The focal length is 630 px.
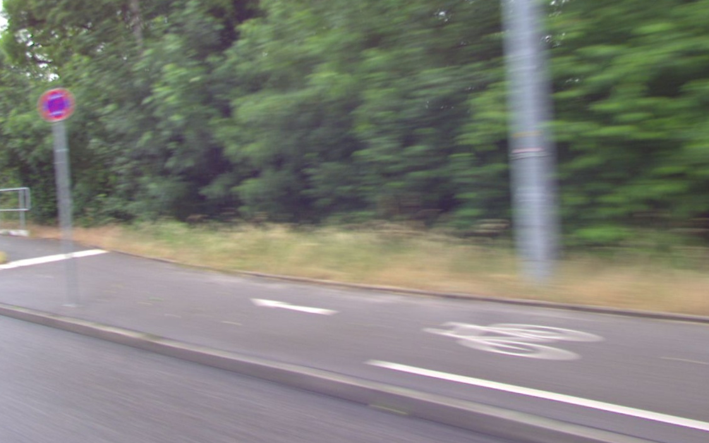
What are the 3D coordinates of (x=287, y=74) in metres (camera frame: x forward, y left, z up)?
(14.08, 1.52, 3.24)

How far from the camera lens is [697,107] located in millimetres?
8299

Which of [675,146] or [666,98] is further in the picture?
[675,146]

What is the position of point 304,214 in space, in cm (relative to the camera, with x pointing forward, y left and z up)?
(1438, 117, 15)

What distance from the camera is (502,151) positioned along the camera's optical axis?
31.0 ft

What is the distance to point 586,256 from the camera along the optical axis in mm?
8735

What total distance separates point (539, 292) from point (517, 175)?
9.79 ft

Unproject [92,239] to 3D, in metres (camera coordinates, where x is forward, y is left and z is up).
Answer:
(15.98, 6.86, -0.45)

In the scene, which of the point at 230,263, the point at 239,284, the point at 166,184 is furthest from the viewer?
the point at 166,184

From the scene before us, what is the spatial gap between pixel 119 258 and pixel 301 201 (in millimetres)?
4113

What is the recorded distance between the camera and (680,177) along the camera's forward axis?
8130 mm

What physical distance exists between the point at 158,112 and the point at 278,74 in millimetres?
4597

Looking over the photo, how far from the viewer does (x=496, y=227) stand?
9349 millimetres

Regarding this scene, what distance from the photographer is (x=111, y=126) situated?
688 inches

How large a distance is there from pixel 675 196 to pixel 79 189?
1616 cm

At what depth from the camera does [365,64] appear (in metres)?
11.2

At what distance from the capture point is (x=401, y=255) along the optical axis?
9.07 meters

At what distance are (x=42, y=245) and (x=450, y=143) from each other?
1256 cm

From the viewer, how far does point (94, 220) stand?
60.7 feet

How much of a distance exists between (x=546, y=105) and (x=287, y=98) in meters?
4.64

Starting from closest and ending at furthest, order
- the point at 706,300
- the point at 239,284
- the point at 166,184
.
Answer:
the point at 706,300 → the point at 239,284 → the point at 166,184

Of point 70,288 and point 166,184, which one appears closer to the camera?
point 70,288

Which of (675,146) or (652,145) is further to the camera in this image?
(675,146)
